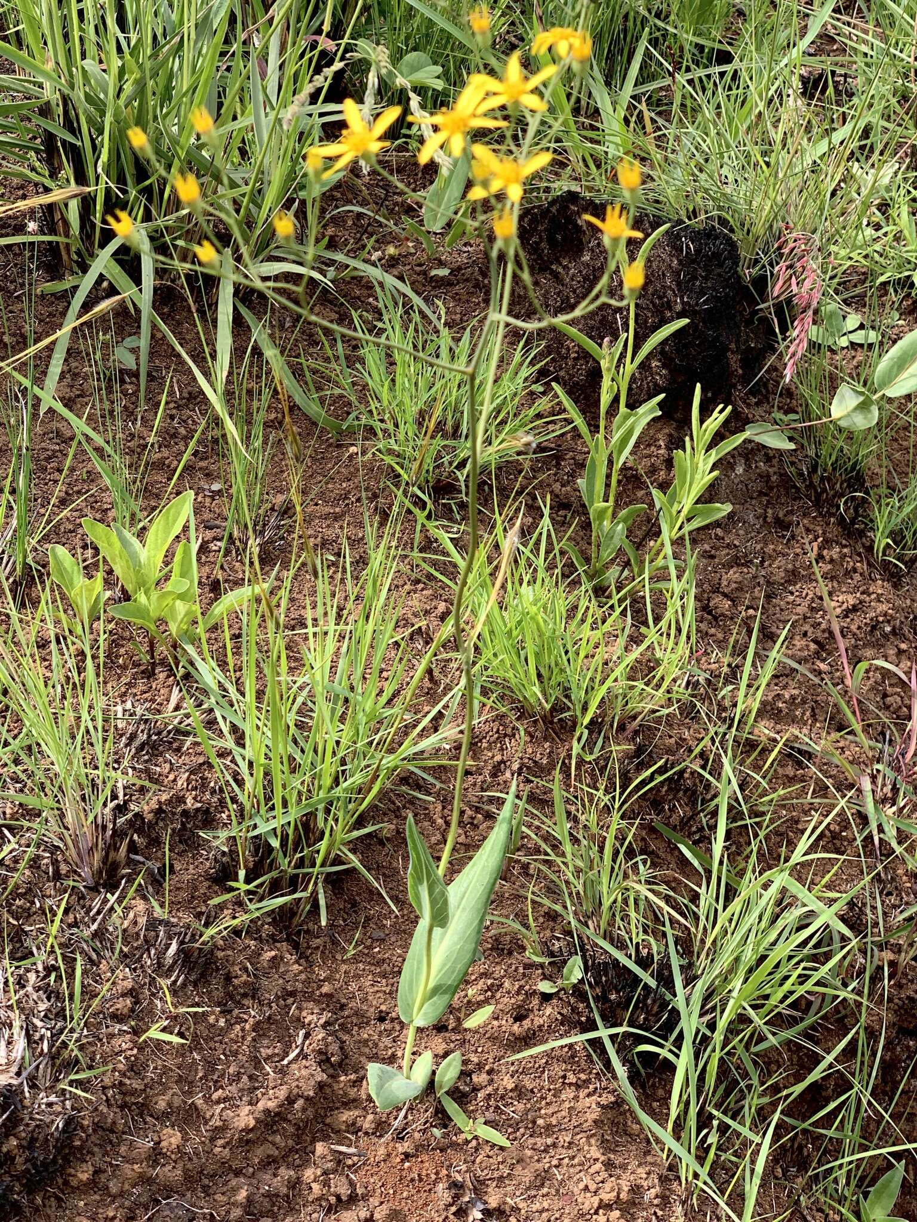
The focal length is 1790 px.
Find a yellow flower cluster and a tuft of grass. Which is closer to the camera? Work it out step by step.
Yellow flower cluster: pixel (442, 137), depth ≈ 66.0 cm
Tuft of grass: pixel (314, 725), depth ≈ 81.5 cm
Comparison: 66.0 < 81.5
Closer: yellow flower cluster
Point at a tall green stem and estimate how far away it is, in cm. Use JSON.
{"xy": [473, 552], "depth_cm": 67.7}
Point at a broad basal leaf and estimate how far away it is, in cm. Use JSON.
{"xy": [455, 932], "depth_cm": 76.5}
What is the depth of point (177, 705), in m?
0.897
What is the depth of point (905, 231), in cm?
115.8
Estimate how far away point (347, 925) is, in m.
0.853
